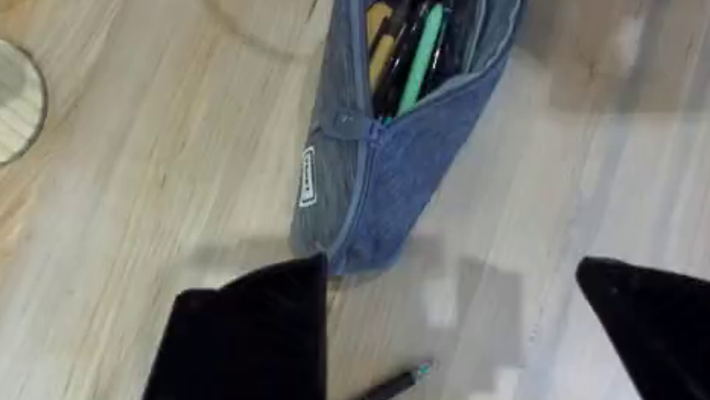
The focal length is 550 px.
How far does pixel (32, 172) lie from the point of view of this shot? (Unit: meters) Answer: 0.393 meters
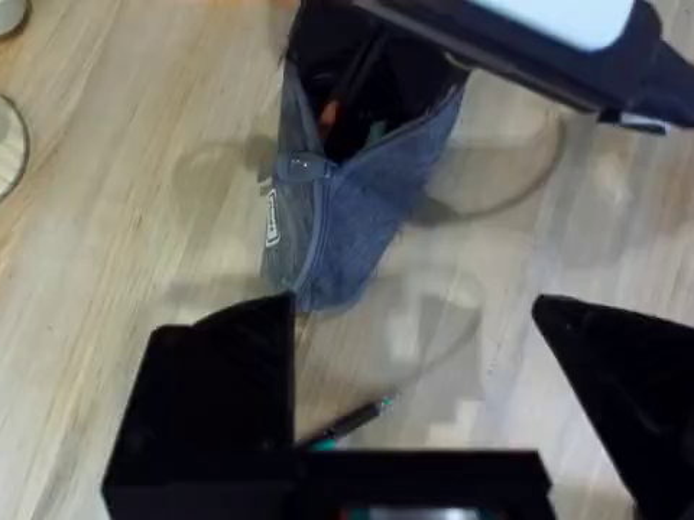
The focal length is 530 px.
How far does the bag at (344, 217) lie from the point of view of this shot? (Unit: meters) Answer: 0.331 meters
